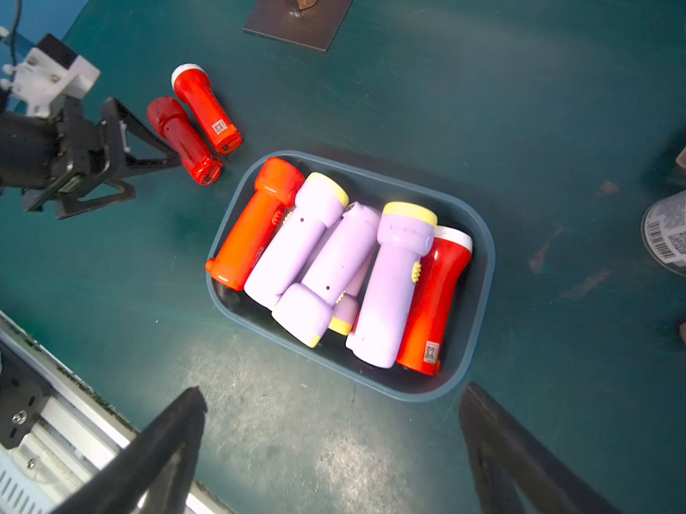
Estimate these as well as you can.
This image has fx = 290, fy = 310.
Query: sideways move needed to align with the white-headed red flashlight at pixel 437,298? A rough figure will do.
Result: right 98 millimeters
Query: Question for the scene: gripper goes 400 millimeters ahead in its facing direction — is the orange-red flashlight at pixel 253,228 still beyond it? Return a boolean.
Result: false
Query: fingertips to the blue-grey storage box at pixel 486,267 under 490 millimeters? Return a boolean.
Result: true
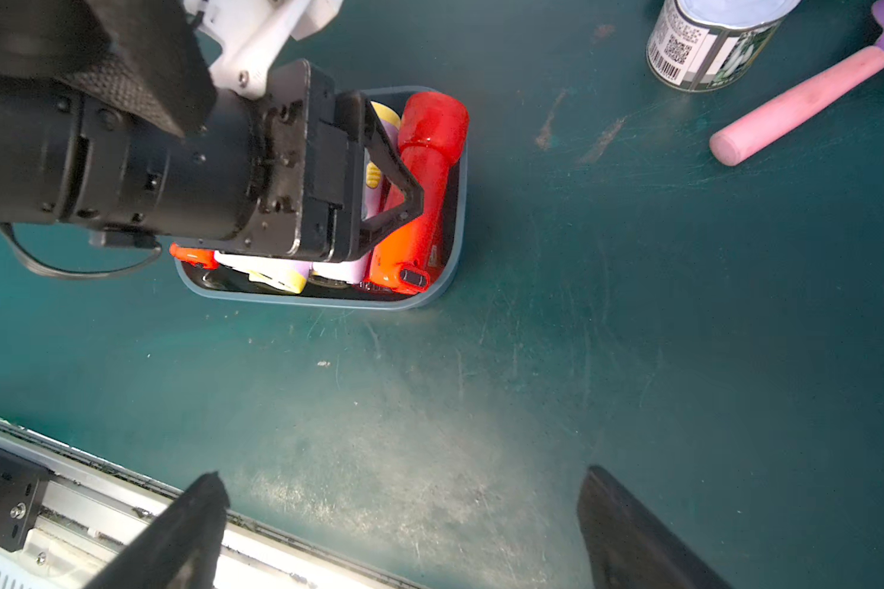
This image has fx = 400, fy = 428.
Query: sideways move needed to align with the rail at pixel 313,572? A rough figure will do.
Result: left 59 millimeters
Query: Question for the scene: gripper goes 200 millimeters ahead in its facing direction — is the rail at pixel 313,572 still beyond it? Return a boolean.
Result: false
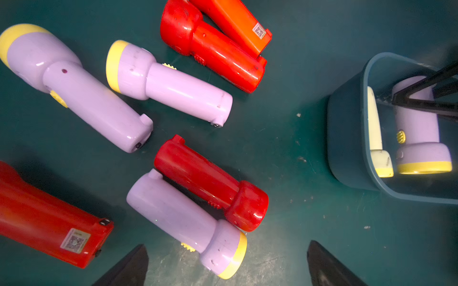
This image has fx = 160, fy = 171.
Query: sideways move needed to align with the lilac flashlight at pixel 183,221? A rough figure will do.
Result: left 40 millimeters
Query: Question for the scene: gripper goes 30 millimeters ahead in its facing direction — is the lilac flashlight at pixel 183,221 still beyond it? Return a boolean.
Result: true
